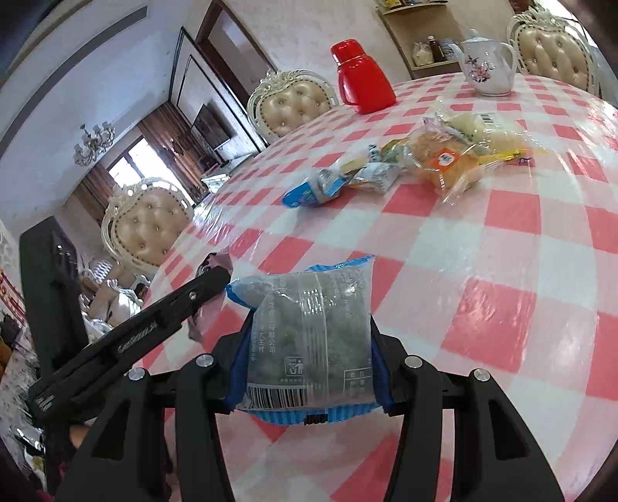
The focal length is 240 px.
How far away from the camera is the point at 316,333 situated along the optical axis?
9.8 centimetres

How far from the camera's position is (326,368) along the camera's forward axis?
0.091 m

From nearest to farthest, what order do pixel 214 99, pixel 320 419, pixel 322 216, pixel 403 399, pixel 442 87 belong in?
pixel 403 399
pixel 320 419
pixel 322 216
pixel 442 87
pixel 214 99

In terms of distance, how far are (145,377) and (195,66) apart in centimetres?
348.1

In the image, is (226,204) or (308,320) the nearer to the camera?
(308,320)

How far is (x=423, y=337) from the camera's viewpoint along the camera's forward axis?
133 mm

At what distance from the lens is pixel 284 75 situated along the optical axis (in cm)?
113.5

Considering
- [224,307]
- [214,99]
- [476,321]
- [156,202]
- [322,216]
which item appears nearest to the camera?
[476,321]

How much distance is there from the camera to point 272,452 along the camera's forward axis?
0.391 ft

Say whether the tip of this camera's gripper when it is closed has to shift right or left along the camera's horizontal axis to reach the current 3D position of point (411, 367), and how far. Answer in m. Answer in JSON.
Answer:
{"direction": "right", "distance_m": 0.035}

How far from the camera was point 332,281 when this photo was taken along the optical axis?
113 mm

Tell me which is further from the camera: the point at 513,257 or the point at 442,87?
the point at 442,87

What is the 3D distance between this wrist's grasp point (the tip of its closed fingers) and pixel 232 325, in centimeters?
13.7

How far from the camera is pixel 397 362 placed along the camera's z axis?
0.259ft

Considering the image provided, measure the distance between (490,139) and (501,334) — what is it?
208mm

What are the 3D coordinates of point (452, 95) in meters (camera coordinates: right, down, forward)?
(0.354, -0.399, 0.411)

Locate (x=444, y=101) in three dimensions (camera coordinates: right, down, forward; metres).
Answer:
(0.313, -0.361, 0.402)

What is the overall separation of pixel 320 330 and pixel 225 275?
0.105 m

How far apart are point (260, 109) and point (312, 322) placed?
4.607ft

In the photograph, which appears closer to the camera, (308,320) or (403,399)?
(403,399)

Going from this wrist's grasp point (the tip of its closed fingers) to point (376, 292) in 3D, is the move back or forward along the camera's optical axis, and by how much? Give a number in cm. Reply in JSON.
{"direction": "forward", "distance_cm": 4.8}

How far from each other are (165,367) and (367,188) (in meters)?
0.338

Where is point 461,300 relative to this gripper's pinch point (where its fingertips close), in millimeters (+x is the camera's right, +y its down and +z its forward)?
(101, -7, 5)

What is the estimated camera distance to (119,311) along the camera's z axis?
1687 millimetres

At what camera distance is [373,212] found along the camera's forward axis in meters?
0.249

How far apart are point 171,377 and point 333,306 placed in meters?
0.075

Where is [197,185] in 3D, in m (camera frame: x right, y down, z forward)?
(-2.427, -1.518, 4.581)
